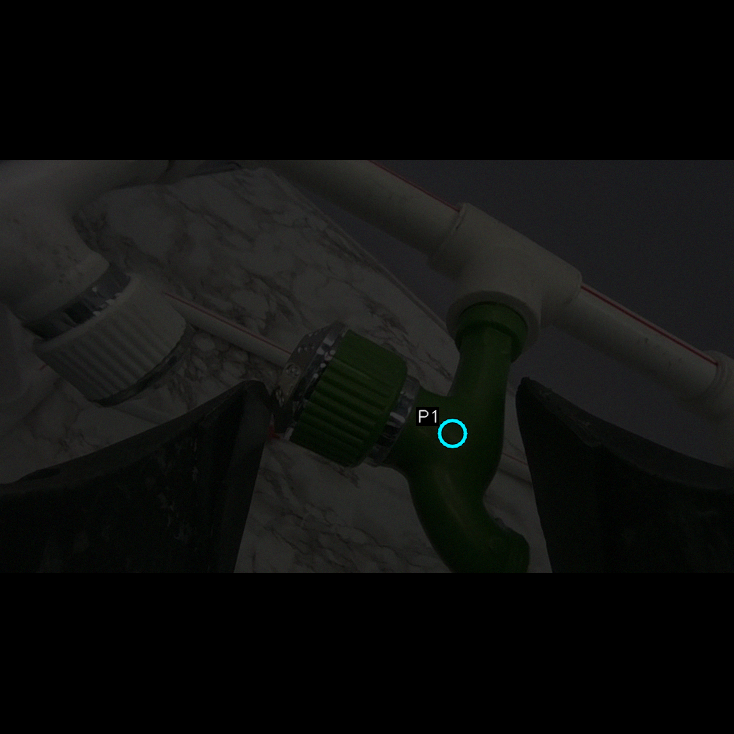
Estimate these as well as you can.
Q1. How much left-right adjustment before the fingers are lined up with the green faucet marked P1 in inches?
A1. 0.7 inches right

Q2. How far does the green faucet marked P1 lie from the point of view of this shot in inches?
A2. approx. 5.2 inches

